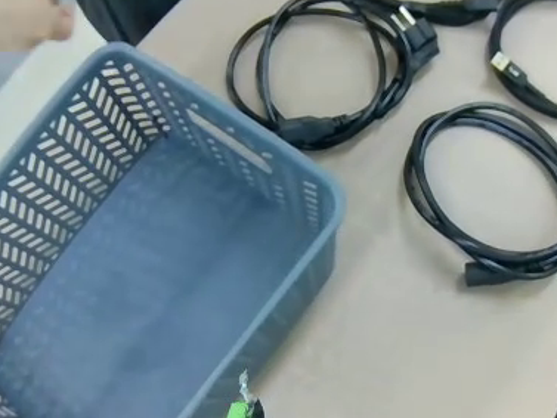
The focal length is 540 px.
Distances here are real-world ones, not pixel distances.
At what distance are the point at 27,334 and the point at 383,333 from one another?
30.9 centimetres

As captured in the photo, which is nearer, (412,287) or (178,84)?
(178,84)

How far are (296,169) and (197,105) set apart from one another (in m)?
0.089

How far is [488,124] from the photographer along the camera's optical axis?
43.3cm

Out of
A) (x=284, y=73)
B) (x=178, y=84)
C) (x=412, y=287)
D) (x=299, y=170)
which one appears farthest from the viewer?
(x=284, y=73)

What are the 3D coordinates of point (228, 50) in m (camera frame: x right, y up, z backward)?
(-0.049, 0.154, -0.506)

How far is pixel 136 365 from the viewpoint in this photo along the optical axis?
16.18 inches

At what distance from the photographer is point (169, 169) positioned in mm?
464

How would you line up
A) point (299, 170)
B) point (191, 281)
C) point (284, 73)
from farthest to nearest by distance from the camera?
point (284, 73)
point (191, 281)
point (299, 170)

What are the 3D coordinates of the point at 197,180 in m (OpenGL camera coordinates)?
(-0.070, 0.024, -0.455)

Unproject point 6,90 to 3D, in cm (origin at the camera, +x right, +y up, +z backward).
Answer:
(-96.6, 43.3, -171.4)

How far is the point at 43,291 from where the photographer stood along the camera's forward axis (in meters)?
0.445

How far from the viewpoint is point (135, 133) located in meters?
0.449

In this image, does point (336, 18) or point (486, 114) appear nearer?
point (486, 114)

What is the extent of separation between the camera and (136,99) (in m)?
0.423

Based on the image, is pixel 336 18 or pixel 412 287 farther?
pixel 336 18

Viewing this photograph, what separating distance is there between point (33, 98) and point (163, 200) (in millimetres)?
1474

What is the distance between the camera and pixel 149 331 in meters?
0.419

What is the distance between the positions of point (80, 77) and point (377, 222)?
0.255 meters

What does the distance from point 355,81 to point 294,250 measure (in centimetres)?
16.6

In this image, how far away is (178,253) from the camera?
1.434ft

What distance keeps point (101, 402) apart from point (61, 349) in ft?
0.197

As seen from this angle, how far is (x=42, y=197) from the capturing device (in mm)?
399
